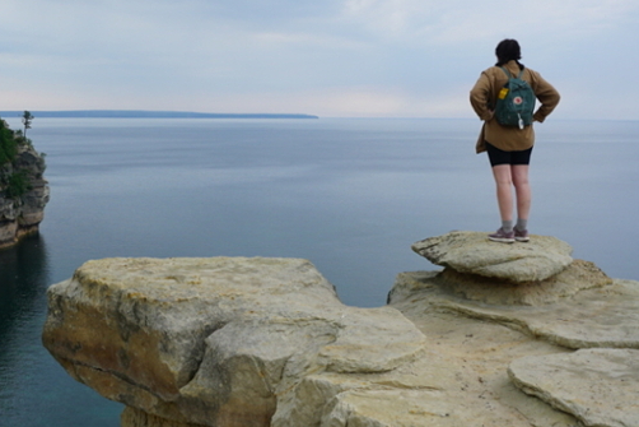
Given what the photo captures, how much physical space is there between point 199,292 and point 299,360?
2.67m

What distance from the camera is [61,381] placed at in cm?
3512

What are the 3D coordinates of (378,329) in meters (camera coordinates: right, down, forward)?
(0.85, 1.71, 10.77)

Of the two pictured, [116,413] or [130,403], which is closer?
[130,403]

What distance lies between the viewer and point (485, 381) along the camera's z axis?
31.2 ft

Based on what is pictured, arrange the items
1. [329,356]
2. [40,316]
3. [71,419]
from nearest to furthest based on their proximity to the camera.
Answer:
[329,356]
[71,419]
[40,316]

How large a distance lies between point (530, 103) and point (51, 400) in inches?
1108

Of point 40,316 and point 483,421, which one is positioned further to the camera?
point 40,316

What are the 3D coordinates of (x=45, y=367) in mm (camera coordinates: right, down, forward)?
(-14531, 8184, 37057)

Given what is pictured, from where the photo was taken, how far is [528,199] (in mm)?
12560

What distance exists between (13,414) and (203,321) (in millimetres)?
24323

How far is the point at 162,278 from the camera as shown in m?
12.6

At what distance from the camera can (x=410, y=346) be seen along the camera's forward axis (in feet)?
33.3

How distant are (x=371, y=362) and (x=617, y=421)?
2.96m

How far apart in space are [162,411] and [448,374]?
512 centimetres

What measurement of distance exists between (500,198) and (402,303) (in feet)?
8.35

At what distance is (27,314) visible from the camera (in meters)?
46.3

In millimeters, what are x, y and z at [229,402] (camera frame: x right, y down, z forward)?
(-1320, 2757, 10481)

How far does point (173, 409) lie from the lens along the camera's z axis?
466 inches

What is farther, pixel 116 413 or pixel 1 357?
pixel 1 357

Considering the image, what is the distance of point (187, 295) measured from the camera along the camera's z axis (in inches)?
463

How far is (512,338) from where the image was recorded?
11101 millimetres

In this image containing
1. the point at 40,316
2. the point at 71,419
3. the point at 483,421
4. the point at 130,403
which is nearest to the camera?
the point at 483,421
